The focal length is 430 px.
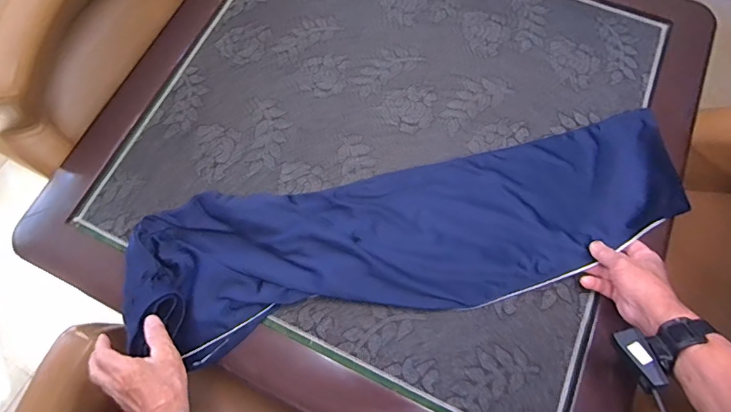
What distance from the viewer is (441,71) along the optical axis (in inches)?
30.80

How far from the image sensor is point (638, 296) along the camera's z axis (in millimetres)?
560

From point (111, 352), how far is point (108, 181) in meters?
0.304

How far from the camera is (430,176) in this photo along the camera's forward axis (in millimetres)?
705

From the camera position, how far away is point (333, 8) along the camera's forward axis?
0.824 m

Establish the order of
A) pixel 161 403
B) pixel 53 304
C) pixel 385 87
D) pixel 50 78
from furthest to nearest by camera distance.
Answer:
pixel 53 304
pixel 50 78
pixel 385 87
pixel 161 403

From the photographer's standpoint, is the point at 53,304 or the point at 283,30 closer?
the point at 283,30

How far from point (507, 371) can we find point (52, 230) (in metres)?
0.736

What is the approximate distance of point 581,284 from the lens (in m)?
0.652

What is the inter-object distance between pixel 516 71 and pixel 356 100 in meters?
0.292

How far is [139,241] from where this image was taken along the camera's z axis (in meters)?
0.629

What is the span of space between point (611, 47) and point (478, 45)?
0.781 feet

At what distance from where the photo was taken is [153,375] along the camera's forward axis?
1.697 feet

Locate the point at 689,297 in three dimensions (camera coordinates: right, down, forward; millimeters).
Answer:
(648, 182, 910)

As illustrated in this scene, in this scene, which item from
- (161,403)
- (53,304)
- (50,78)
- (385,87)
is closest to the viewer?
(161,403)

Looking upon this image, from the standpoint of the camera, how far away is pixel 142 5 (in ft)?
3.139

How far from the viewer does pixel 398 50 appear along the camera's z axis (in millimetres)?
795

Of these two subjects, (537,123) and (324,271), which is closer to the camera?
(324,271)

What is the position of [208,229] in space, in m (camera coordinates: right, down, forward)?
(-0.253, 0.038, 0.678)

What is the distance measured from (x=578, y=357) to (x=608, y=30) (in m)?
0.586

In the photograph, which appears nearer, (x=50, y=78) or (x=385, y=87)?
(x=385, y=87)

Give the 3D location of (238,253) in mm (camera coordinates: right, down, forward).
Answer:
(-193, 71, 645)

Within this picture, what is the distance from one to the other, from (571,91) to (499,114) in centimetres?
13.9
